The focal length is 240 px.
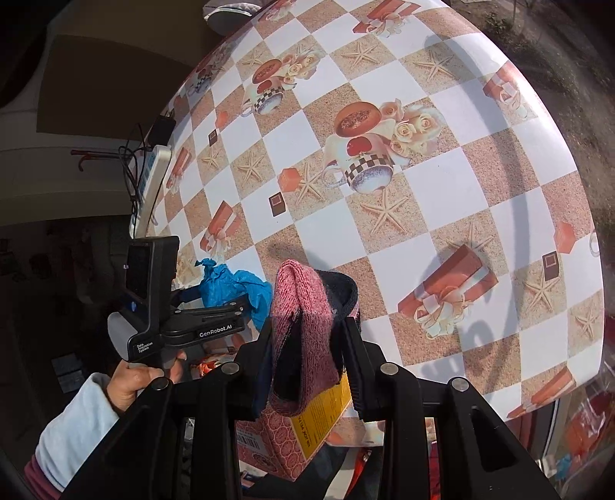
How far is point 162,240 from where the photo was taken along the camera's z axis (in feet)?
0.576

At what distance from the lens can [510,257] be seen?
0.162 metres

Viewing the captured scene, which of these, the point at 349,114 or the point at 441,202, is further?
the point at 349,114

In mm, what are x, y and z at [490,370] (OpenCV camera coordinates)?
(189, 113, 175)

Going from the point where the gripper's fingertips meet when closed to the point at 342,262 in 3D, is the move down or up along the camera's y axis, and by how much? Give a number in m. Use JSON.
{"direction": "up", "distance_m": 0.036}

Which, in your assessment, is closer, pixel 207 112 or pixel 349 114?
pixel 349 114

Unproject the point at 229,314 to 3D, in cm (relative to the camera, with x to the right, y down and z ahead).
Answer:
(-8.1, 5.3, 22.5)

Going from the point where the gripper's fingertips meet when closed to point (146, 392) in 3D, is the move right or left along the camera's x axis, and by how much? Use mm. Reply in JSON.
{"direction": "left", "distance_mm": 57}

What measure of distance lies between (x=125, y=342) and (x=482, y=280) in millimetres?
323

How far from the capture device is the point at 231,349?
0.352 metres

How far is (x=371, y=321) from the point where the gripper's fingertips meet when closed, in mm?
128

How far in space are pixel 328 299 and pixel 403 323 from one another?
15.2cm

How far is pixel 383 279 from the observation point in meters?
0.227

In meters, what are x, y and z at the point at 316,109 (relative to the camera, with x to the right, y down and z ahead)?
(0.008, -0.177, 0.234)

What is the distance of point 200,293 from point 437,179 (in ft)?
1.047

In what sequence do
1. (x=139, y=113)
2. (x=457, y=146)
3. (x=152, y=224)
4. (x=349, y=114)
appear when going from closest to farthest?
(x=457, y=146) → (x=349, y=114) → (x=152, y=224) → (x=139, y=113)

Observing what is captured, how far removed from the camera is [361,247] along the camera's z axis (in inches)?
9.21

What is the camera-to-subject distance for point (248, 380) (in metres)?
0.074

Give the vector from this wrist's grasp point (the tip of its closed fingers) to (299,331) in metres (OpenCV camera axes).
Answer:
(-0.005, -0.007, -0.033)

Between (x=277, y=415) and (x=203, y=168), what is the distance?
0.357 metres

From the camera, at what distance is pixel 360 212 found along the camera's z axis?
230mm

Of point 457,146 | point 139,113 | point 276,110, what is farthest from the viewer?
point 139,113

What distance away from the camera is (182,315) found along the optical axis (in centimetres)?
19.9

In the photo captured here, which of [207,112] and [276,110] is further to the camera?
[207,112]

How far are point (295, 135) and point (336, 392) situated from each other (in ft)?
0.928

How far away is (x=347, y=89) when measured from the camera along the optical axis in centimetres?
21.3

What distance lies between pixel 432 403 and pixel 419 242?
170mm
